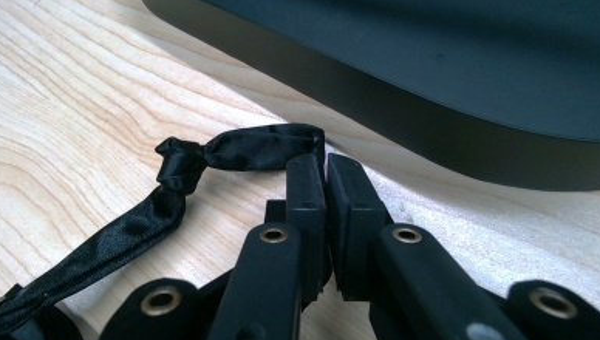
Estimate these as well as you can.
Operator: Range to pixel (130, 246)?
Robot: 9.5 centimetres
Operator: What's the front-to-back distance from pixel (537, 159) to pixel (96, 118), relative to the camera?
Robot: 5.4 centimetres
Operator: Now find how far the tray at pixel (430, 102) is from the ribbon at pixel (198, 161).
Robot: 7.0 centimetres
